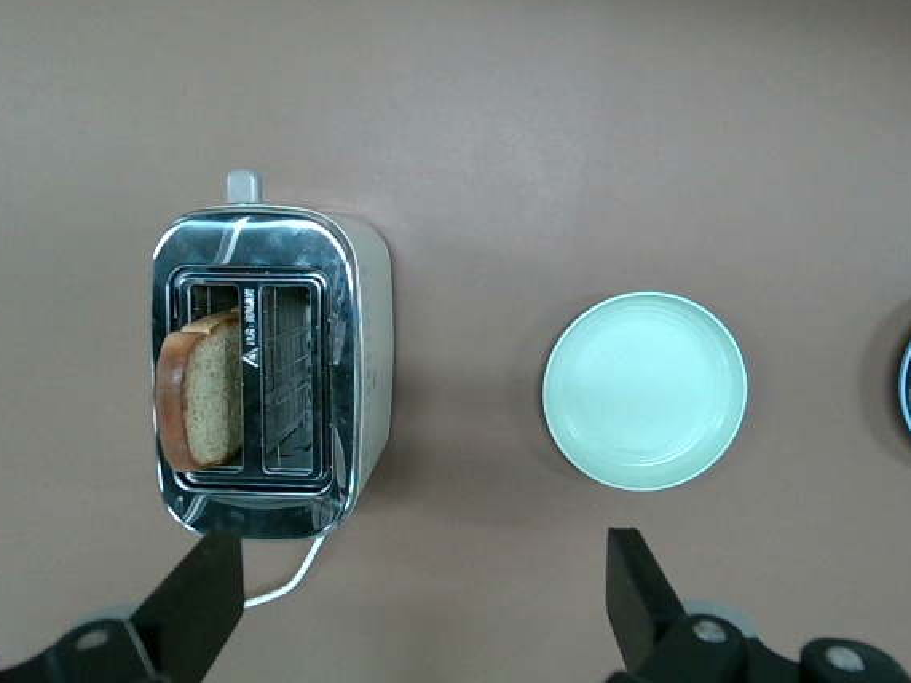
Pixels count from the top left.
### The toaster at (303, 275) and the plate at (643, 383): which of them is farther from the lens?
the plate

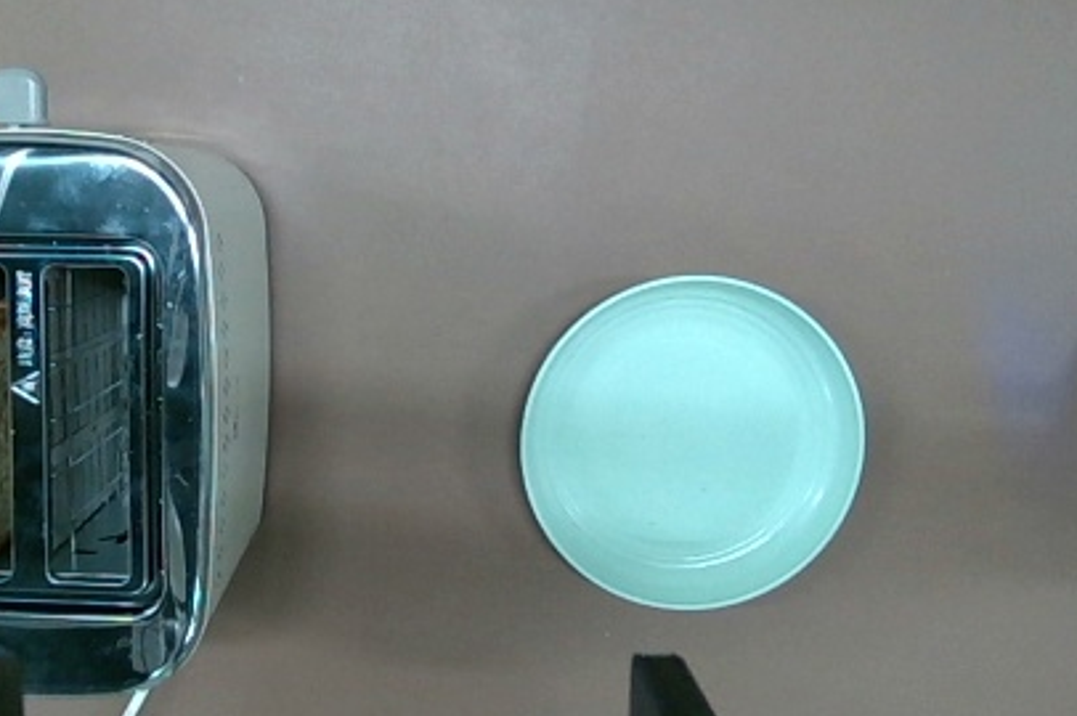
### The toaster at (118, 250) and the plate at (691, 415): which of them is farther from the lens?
the plate

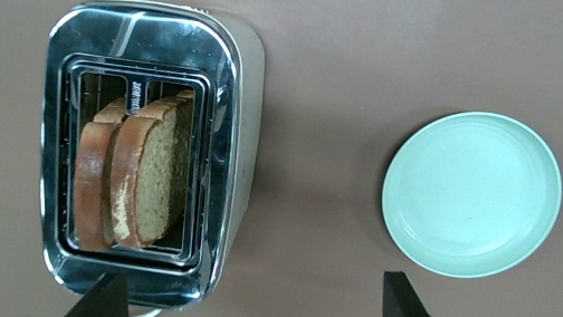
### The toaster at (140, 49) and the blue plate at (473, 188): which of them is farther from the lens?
the blue plate

